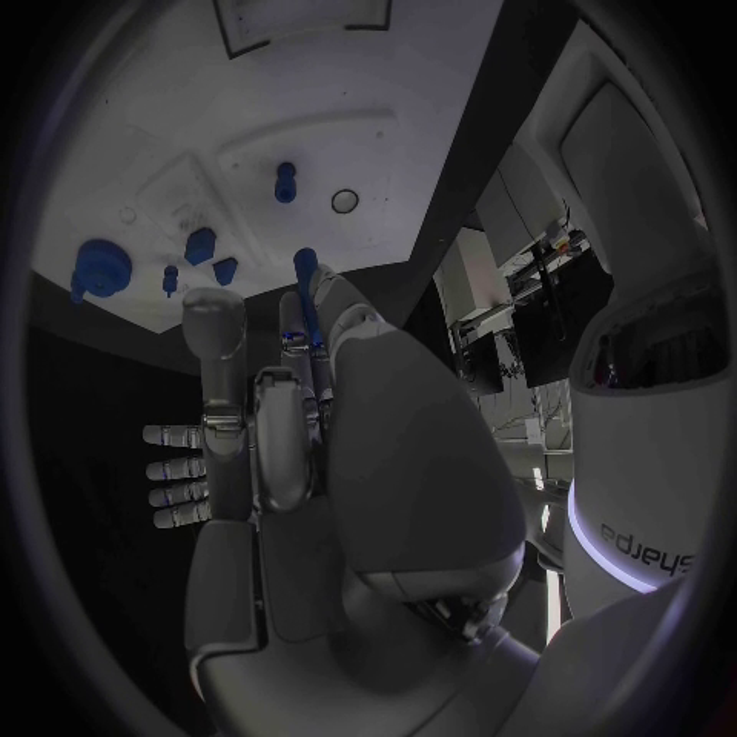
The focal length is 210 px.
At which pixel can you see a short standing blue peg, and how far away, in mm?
(286, 180), 102 mm

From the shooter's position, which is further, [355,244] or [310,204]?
[355,244]

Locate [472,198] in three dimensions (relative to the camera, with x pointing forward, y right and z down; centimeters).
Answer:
(17.1, 11.4, -14.1)

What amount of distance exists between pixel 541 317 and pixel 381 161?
3.555ft

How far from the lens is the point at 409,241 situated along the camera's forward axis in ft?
0.727

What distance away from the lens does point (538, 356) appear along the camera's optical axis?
0.820 meters

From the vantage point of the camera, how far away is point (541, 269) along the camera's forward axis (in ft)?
2.206

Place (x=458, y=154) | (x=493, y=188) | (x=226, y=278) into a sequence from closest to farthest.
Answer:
1. (x=458, y=154)
2. (x=226, y=278)
3. (x=493, y=188)

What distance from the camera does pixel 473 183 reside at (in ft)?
0.500

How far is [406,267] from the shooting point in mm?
279

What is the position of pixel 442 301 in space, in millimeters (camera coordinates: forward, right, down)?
(1518, 626, -411)

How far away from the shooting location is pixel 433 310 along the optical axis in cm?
141.4

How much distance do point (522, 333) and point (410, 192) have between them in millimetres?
1102

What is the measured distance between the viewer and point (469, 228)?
4.759ft

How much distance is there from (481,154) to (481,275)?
1500mm

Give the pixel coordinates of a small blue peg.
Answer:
(306, 281)

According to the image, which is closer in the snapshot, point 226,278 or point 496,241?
point 226,278

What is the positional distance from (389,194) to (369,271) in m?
0.112

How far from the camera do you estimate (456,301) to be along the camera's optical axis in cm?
142.8

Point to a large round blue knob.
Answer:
(100,263)
